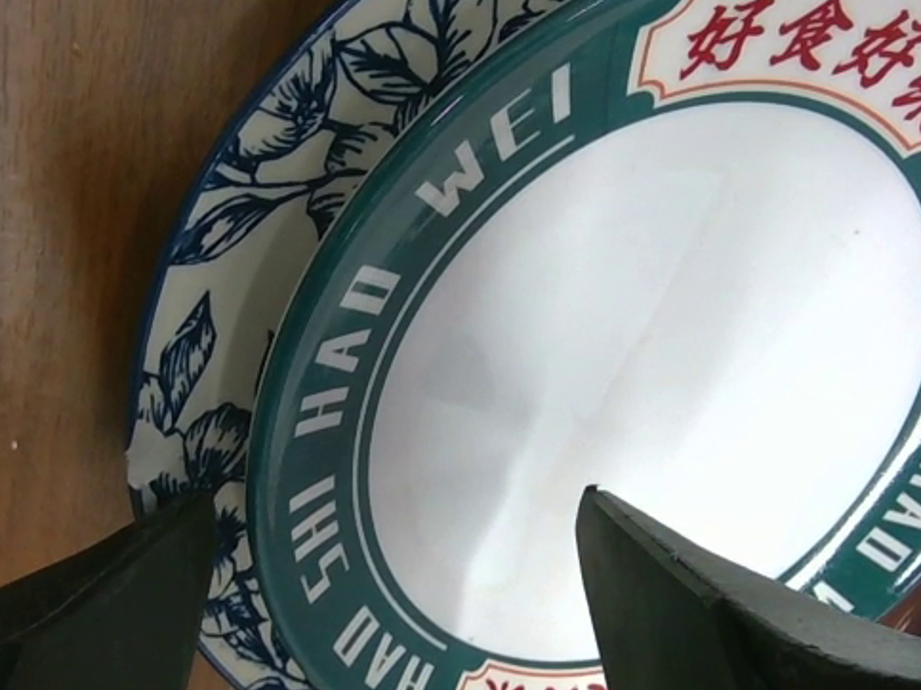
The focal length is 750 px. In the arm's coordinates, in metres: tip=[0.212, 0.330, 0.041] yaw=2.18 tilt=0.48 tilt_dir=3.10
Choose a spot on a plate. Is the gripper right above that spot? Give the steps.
Plate: pixel (670, 263)
Spot straight below the gripper: (378, 479)
Gap right in the image ≈ 0.064 m
Gap up in the image ≈ 0.039 m
Image right, in the arm's axes = (cos(yaw), sin(yaw)) = (cos(2.18), sin(2.18)) = (-0.572, 0.820)
Image up, in the arm's axes = (-sin(yaw), cos(yaw)) = (-0.820, -0.572)
Move = gap right × image right + gap up × image up = 0.064 × (-0.572, 0.820) + 0.039 × (-0.820, -0.572) = (-0.069, 0.030) m
Goal = tip + move = (0.212, 0.330) + (-0.069, 0.030) = (0.143, 0.360) m
Distance to move = √((-0.069)² + 0.030²) = 0.075 m
Lined up (within 0.02 m)? 0.075 ≥ 0.02, so no
